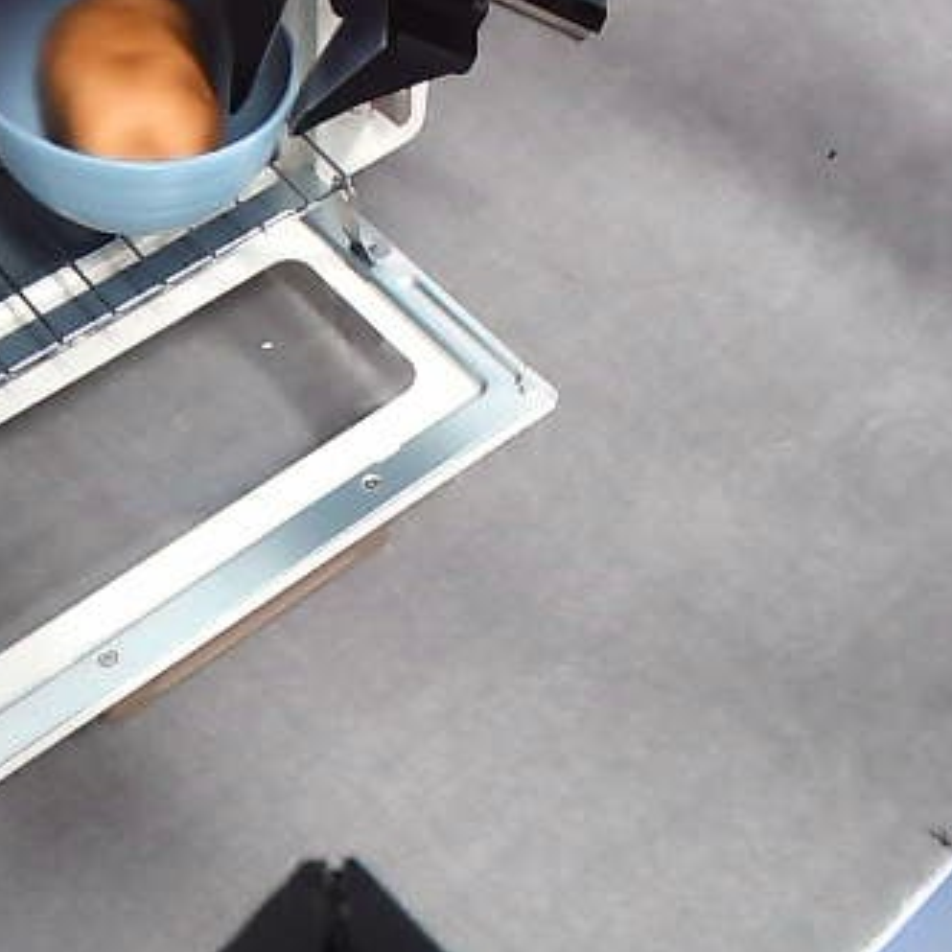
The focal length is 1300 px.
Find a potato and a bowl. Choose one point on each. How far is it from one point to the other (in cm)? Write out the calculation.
Potato: at (133, 73), depth ~ 46.8 cm
Bowl: at (35, 136), depth ~ 46.9 cm
Difference in the image plane ~ 4.2 cm
Depth difference = 46.9 - 46.8 = 0.1 cm
Straight-line distance = sqrt(difference in the image plane**2 + depth difference**2) = sqrt(4.2**2 + 0.1**2) = 4.2 cm
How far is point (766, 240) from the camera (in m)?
0.615
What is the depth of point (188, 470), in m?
0.552
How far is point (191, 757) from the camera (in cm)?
49.4
